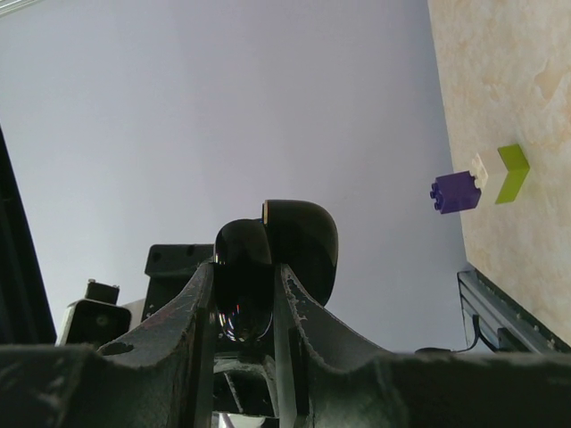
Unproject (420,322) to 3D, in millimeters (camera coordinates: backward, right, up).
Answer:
(-770, 263, -212)

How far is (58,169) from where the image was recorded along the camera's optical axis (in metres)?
0.829

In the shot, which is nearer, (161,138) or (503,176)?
(503,176)

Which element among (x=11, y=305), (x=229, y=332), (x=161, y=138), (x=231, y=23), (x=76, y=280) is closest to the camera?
(x=229, y=332)

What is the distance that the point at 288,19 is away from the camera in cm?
71.9

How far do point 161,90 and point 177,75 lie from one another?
0.150ft

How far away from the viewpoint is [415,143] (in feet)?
2.361

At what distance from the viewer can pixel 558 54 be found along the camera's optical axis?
0.312 m

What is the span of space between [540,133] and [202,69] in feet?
1.949

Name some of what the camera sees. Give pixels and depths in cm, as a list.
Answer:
- case (248, 298): 13.2 cm

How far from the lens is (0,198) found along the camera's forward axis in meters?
1.958

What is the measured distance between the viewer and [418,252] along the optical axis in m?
0.750

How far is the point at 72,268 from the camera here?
861 millimetres

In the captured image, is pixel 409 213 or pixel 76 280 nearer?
pixel 409 213

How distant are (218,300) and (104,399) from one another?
91mm

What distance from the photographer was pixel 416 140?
2.358ft

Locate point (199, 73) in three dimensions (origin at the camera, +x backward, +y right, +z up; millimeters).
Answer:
(-755, -172, 278)

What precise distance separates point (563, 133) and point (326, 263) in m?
0.282
